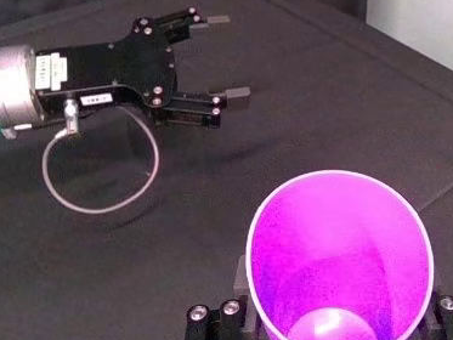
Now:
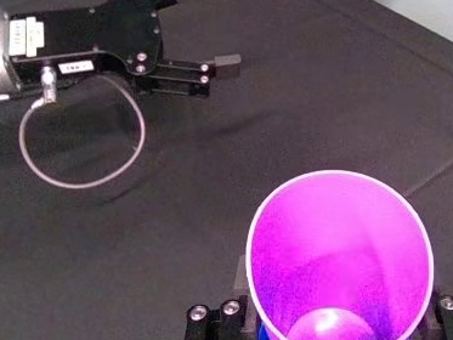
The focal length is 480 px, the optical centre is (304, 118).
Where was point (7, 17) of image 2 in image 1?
[34, 53]
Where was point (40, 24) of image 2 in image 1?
[64, 60]
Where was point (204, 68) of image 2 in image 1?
[216, 101]
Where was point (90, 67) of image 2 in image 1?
[109, 99]
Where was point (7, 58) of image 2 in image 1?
[34, 92]
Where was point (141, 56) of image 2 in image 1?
[157, 89]
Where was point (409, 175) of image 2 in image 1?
[409, 200]
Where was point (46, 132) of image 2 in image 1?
[65, 159]
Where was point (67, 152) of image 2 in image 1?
[83, 177]
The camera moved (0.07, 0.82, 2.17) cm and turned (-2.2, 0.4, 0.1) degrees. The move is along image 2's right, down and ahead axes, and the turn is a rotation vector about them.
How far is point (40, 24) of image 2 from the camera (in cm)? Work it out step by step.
Same point in image 1: (64, 60)
Lens distortion: small
Corrected for the turn = (64, 60) rotated by (2.2, -0.4, -0.1) degrees = (58, 41)
Shift in x = 58 - 40 = 18 px
Pixels from centre = 58 - 304 = -246 px
Depth = (focal length × move right - pixels from centre × move ahead) / shift = (480 × 0.07 - (-246) × 2.17) / 18 = (33.6 - (-533.82)) / 18 = 567.42 / 18 = 31.5 cm
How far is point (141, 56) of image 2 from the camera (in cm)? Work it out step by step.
Same point in image 1: (157, 89)
Lens distortion: small
Corrected for the turn = (157, 89) rotated by (2.2, -0.4, -0.1) degrees = (153, 71)
Shift in y = 71 - 56 = 15 px
Pixels from centre = 71 - 118 = -47 px
Depth = (focal length × move down - pixels from centre × move ahead) / shift = (480 × 0.82 - (-47) × 2.17) / 15 = (393.6 - (-101.99)) / 15 = 495.59 / 15 = 33.0 cm
